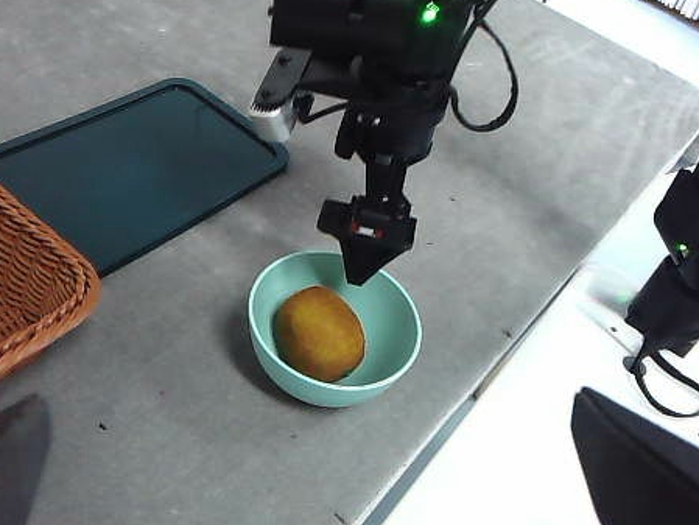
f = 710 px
Q: Tell me the distance from the viewpoint to the grey desk at pixel column 178, row 472. Report lengths in cm. Answer in a sentence.
A: The grey desk at pixel column 178, row 472 lies at roughly 43.3 centimeters from the camera.
Q: The mint-green bowl at pixel column 389, row 334 — depth? Report lengths in cm. Answer in a sentence.
A: The estimated depth of the mint-green bowl at pixel column 389, row 334 from the camera is 50.9 centimeters.
Q: what is distance of the plate at pixel column 131, row 172 to the camera
Report lengths in cm. Answer in a sentence.
A: The camera sees the plate at pixel column 131, row 172 at a depth of 59.9 centimeters.
Q: Estimate how far from the lens the brownish-orange fruit at pixel column 321, row 334 is. Report lengths in cm. Answer in a sentence.
A: In this image, the depth of the brownish-orange fruit at pixel column 321, row 334 is roughly 48.0 centimeters.
Q: How far from the camera would you say point column 240, row 376 is? Report lengths in cm. Tell me briefly.
A: Point column 240, row 376 sits 49.2 centimeters from the camera.
Q: In terms of depth, which comes first from the camera: point column 243, row 471 or point column 617, row 75? Answer in a sentence.
A: Comparing point column 243, row 471 with point column 617, row 75, the nearer to the camera is point column 243, row 471.
Q: How far into the scene is point column 663, row 433, counting from the camera? Report lengths in cm. Tell me briefly.
A: The depth of point column 663, row 433 is 10.7 centimeters.
Q: Need depth of point column 435, row 175 from the camera. Report lengths in cm. Answer in a sentence.
A: The distance between the lens and point column 435, row 175 is 70.6 centimeters.
